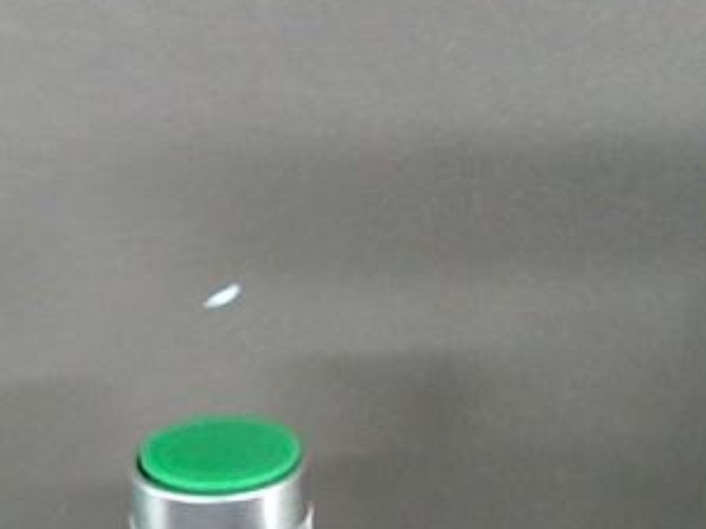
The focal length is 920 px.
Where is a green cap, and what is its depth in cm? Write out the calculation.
Position in the image: (201, 454)
Edge pixels: (140, 455), (301, 455)
Size in pixels = 301 - 140 = 161 px
Actual size ~ 2.4 cm
Depth = focal length * actual size / size in pixels = 920 * 2.4 / 161 = 13.7 cm
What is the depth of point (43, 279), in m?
0.211
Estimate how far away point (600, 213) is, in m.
0.211
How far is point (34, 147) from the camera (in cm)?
20.2
